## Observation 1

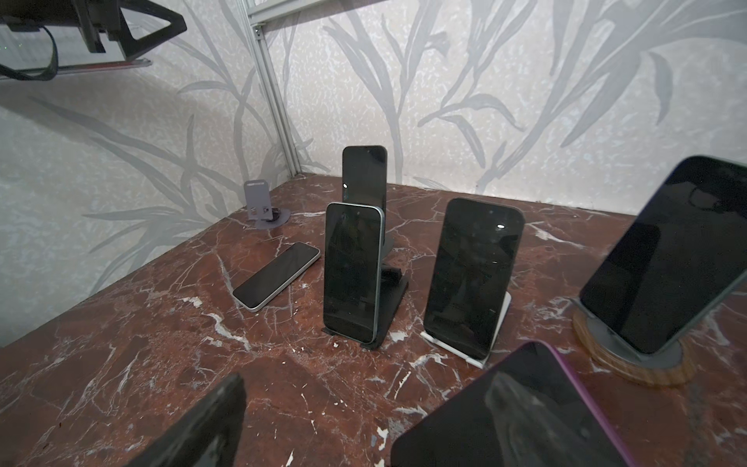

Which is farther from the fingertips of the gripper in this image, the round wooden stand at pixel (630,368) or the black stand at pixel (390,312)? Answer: The round wooden stand
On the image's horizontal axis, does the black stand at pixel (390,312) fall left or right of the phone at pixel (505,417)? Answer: Left
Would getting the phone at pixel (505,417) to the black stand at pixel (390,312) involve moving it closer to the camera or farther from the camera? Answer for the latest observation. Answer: Farther
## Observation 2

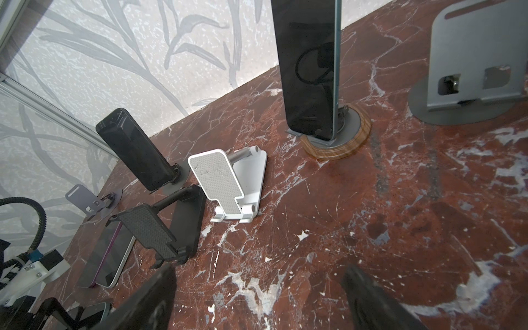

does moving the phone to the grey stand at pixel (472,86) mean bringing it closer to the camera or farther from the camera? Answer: Closer
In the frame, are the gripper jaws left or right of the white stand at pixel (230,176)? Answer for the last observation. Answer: Right
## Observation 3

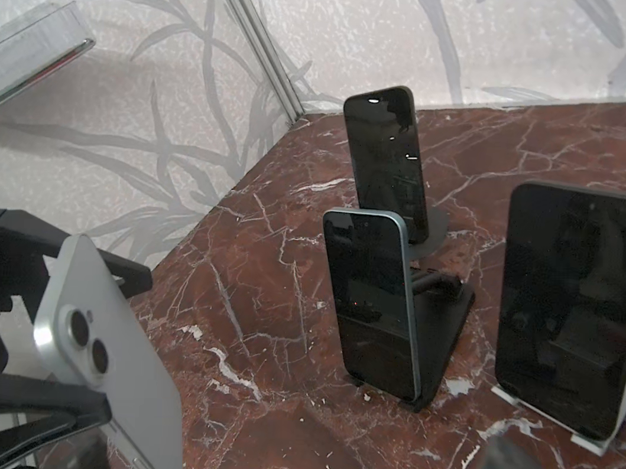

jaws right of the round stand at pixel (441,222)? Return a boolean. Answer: False
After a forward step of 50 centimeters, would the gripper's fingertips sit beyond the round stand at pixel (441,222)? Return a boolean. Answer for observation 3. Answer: True
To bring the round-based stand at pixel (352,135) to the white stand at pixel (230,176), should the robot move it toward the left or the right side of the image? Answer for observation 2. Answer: Left
